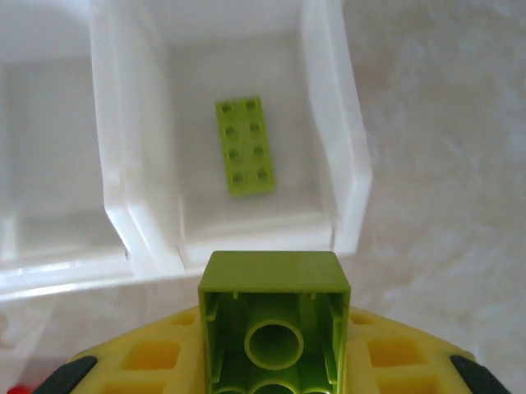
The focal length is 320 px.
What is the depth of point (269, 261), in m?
0.08
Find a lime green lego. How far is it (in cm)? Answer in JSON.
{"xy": [274, 307], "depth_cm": 7.4}
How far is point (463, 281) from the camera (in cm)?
23.0
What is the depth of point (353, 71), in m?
0.25
